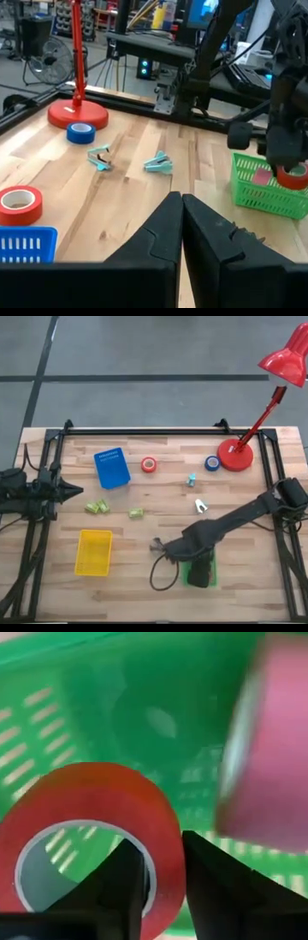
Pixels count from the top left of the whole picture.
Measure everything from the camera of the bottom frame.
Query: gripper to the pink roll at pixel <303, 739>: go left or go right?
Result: The answer is right.
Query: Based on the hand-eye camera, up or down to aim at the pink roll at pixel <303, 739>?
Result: Up, in the image.
